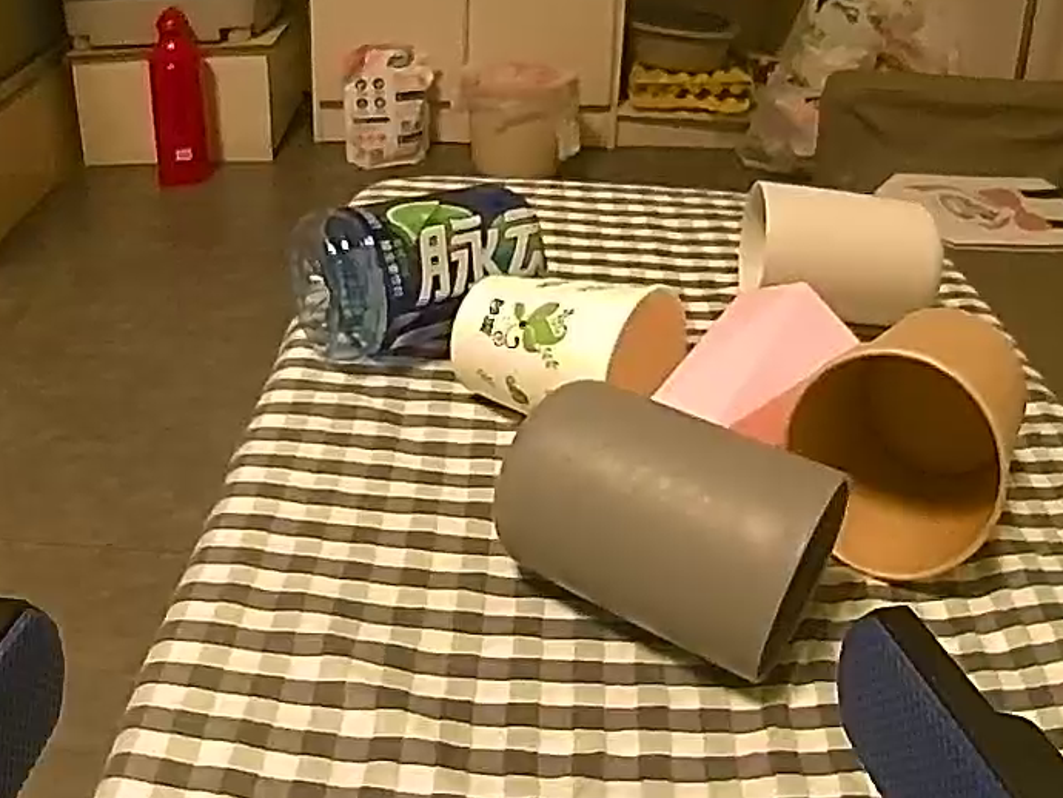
Q: To stop the white cup seen at (521, 339) from being pushed sideways into the brown paper cup seen at (914, 416), which side of the white cup seen at (521, 339) should a stopper go on, left or right, as the camera sees it?
Options: left | right
A: right
Q: To crop away whatever lies beyond the brown paper cup seen at (914, 416), on the side opposite the white cup seen at (521, 339), which edge of the image would you trim, left or right?
Options: right | left
A: right
Q: A scan reads the image's pixels row by row starting from the bottom. Which does it reach first, the brown paper cup seen at (914, 416) or the blue plastic bottle seen at (384, 278)?
Options: the blue plastic bottle | the brown paper cup
A: the brown paper cup
